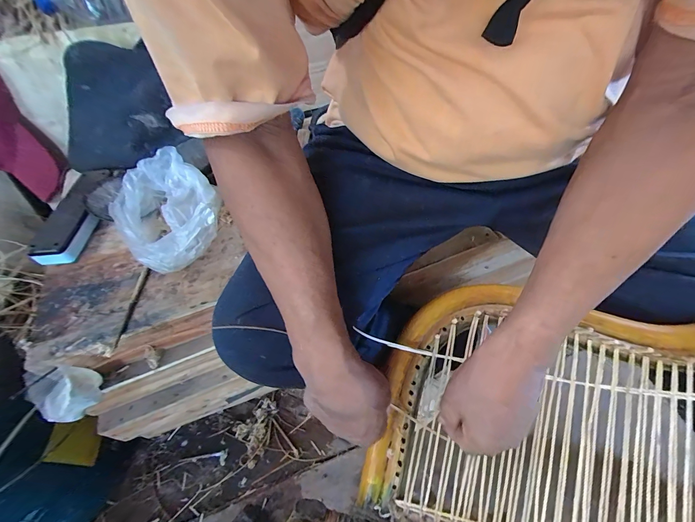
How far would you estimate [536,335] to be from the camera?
23.1 centimetres

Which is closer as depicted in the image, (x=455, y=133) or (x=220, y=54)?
(x=220, y=54)

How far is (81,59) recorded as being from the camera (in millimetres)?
483

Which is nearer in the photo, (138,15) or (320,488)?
(138,15)

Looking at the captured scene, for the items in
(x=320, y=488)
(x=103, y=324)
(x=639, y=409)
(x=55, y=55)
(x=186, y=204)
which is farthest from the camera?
(x=55, y=55)

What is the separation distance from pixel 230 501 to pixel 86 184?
21.60 inches

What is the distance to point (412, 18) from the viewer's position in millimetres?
207

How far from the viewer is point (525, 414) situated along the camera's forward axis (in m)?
0.259

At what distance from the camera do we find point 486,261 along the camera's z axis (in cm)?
52.3

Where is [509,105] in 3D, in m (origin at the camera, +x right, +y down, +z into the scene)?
(0.123, -0.118, 0.234)

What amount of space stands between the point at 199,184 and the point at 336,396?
0.335 meters

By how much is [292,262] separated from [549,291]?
0.197m

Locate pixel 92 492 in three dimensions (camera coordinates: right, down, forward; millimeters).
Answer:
(-408, 370, 494)

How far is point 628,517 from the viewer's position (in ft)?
0.946

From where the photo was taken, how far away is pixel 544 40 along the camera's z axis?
209 millimetres

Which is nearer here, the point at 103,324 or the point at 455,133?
the point at 455,133

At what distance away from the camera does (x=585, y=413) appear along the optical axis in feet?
1.031

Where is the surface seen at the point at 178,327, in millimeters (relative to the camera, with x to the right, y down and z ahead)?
(-205, 80, 375)

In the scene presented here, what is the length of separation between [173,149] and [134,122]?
0.356 ft

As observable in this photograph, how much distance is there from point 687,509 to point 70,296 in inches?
26.81

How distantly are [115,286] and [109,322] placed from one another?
0.165 ft

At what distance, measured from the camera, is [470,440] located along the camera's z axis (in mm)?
272

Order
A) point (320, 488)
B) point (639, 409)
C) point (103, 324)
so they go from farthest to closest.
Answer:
1. point (320, 488)
2. point (103, 324)
3. point (639, 409)
